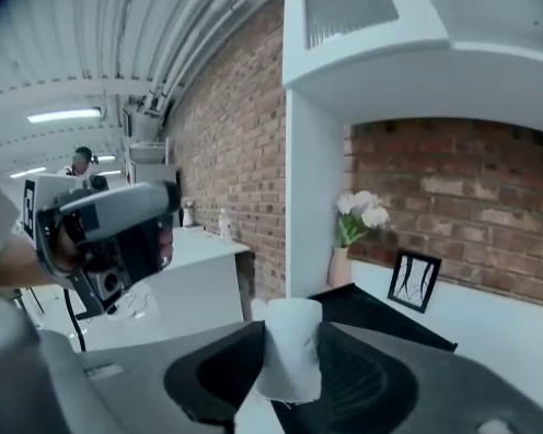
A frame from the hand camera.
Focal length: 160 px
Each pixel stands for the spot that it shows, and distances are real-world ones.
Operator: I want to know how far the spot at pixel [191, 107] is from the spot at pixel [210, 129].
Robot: 795 mm
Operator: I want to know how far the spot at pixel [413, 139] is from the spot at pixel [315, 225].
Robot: 399 mm
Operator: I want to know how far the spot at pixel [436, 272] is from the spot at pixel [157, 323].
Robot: 1119 mm
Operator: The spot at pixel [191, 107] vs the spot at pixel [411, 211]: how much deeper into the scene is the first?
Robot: 1326 mm
